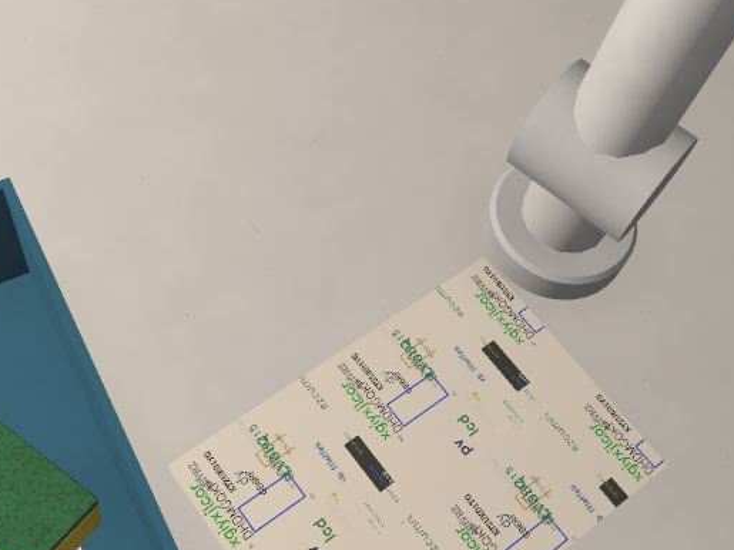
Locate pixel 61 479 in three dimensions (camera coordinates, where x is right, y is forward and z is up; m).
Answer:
(-0.193, 0.675, -0.130)

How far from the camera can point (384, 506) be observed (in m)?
0.75

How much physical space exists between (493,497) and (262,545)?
167 mm

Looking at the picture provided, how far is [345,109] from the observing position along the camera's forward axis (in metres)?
0.91

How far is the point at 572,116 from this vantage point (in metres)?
0.73

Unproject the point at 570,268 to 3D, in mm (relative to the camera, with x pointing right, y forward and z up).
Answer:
(155, 820, 5)

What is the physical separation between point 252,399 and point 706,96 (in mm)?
498

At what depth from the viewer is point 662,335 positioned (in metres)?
0.84

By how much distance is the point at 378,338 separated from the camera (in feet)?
2.66

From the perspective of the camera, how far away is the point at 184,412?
764 mm

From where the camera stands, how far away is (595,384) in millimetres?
816

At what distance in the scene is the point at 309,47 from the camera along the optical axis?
93.4 centimetres

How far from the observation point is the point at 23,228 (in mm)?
683

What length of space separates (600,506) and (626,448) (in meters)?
0.05

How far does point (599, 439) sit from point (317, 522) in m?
0.22

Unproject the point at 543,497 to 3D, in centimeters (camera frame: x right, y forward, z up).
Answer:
(12.6, 76.8, -15.9)
